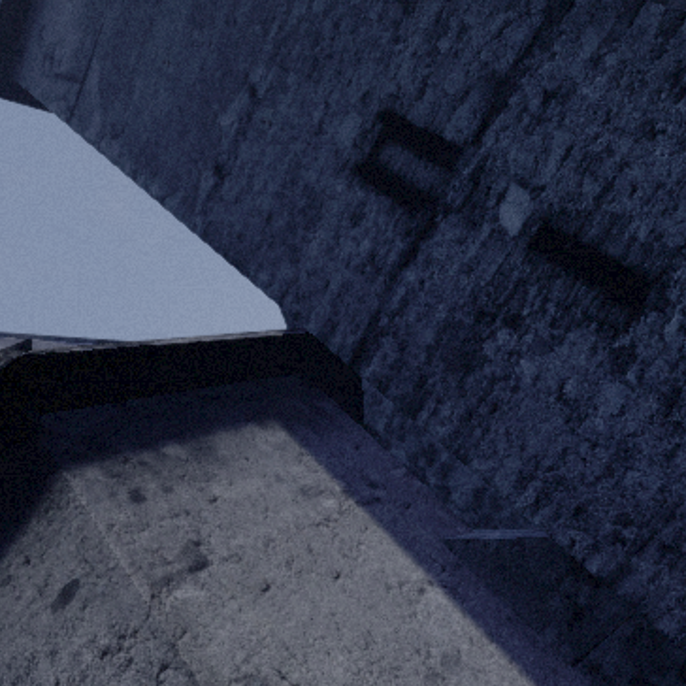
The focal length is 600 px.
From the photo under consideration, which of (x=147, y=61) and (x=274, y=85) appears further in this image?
(x=147, y=61)

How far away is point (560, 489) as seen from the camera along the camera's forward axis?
170 inches

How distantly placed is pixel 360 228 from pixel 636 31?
7.99 feet

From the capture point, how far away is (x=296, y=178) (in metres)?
5.47

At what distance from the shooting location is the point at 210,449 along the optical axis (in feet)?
15.5

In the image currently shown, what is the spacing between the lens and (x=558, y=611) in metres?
4.75

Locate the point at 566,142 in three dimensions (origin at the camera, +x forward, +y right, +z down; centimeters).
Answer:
(410, 155, -141)

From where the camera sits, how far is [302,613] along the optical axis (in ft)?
12.7

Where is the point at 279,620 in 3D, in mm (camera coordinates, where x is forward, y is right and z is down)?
(3746, -379, 1612)

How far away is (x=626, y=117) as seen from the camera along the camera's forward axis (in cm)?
388

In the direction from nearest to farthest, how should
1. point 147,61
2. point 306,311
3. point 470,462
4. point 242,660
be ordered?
point 242,660 → point 470,462 → point 306,311 → point 147,61

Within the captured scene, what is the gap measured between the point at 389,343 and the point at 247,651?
245 centimetres

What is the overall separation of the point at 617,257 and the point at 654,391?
0.88 metres

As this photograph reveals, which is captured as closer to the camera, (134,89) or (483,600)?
(483,600)

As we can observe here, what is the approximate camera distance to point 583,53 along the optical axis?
3987mm

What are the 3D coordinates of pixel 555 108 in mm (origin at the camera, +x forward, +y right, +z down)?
(4121, 1485, -1660)

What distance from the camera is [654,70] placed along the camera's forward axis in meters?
3.76

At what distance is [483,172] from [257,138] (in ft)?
7.85

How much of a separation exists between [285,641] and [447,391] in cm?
207

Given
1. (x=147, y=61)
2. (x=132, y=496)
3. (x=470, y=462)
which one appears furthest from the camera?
(x=147, y=61)

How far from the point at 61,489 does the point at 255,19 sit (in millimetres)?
4576

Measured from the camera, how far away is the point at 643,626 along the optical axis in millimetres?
4554

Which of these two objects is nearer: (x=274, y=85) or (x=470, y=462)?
(x=470, y=462)
